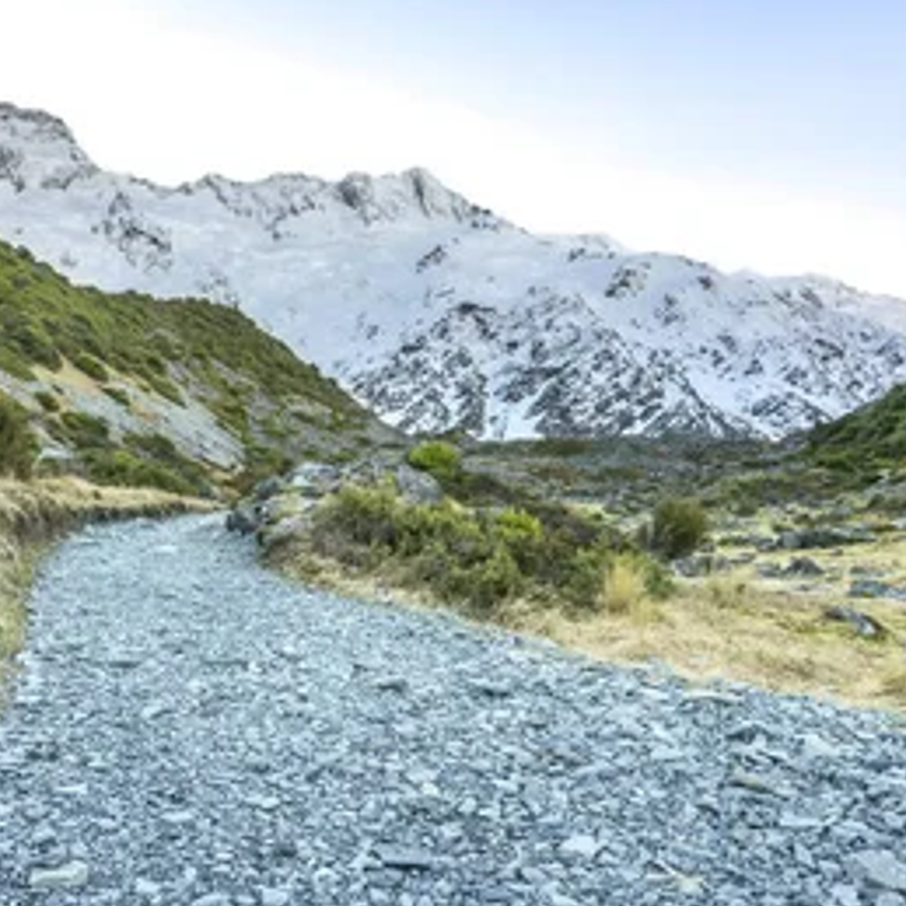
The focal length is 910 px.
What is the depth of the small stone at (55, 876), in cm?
440.4
